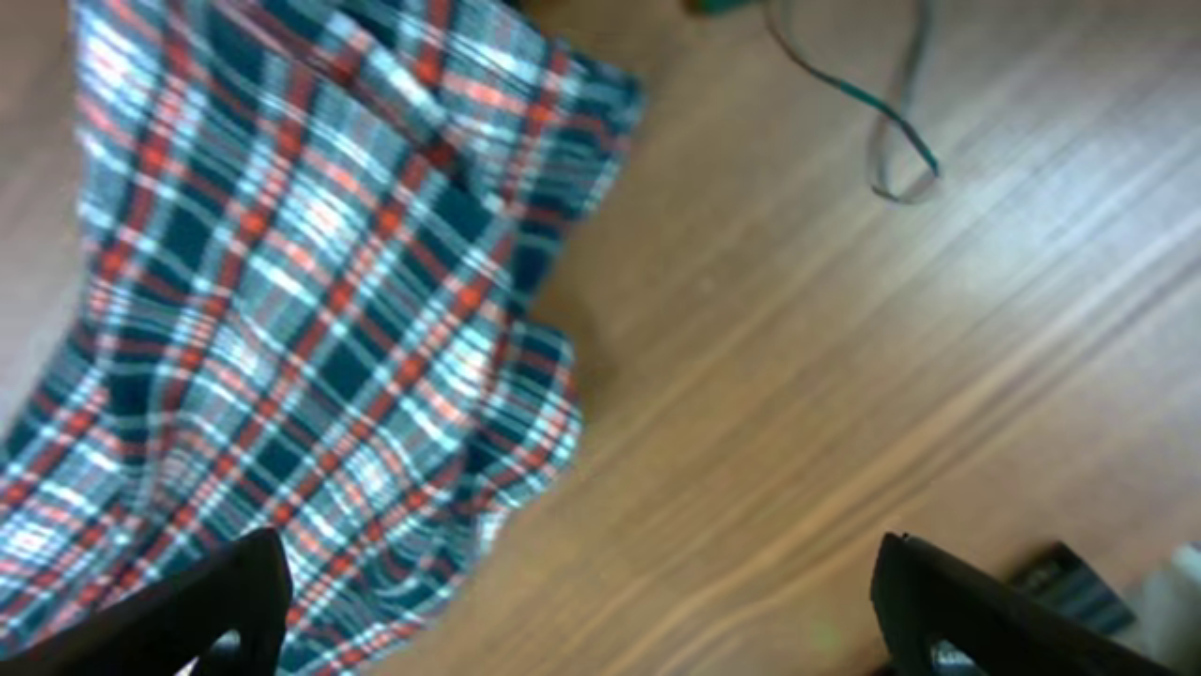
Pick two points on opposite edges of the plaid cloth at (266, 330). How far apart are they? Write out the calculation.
Real size: about 18.4 cm
Opposite edges: (84, 300), (569, 380)
Size in pixels = sqrt((569 - 84)^2 + (380 - 300)^2) = 492 px
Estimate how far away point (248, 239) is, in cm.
21.0
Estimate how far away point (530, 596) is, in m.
0.34
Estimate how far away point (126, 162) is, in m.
0.20
